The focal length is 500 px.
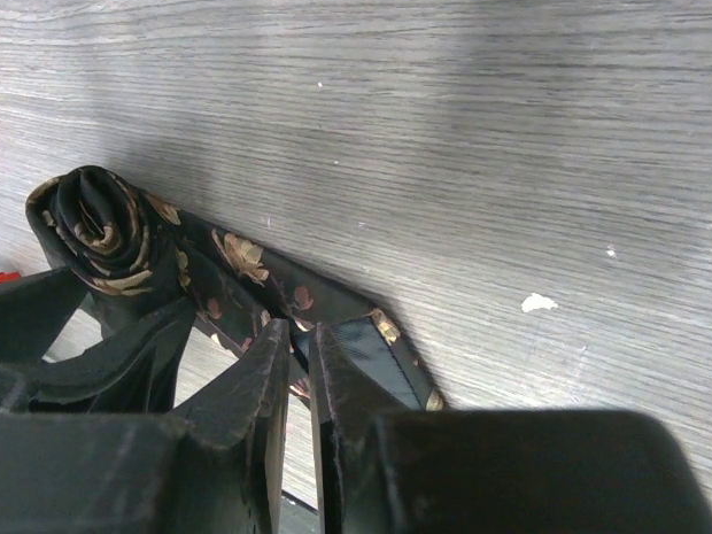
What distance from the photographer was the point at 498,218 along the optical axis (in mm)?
152

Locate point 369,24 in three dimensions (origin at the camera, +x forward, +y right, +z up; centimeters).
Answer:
(14.2, 0.3, 6.9)

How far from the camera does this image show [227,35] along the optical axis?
6.54 inches

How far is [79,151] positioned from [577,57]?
8.95 inches

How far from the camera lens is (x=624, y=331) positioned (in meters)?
0.151

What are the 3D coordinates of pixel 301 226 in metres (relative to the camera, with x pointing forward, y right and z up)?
(0.192, -0.022, 0.016)

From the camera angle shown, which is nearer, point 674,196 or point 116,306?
point 674,196

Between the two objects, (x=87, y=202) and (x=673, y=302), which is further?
(x=87, y=202)

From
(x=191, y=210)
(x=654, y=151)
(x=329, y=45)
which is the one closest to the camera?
(x=654, y=151)

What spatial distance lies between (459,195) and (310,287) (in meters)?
0.072

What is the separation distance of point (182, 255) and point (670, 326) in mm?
185

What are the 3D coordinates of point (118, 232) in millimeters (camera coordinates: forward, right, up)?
(199, -99, 14)

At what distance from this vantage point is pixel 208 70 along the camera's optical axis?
6.98 inches

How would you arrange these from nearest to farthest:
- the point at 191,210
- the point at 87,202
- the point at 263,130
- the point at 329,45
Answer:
1. the point at 329,45
2. the point at 263,130
3. the point at 87,202
4. the point at 191,210

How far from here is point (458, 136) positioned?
14.6 cm

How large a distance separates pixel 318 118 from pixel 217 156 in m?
0.053

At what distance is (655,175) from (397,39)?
0.244 feet

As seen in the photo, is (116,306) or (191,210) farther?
(191,210)

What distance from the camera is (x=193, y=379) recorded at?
30.2 centimetres

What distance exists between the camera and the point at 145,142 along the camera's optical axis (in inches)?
8.43

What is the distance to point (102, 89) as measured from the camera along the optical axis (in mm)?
211

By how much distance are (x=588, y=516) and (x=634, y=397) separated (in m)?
0.148

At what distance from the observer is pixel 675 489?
33 millimetres
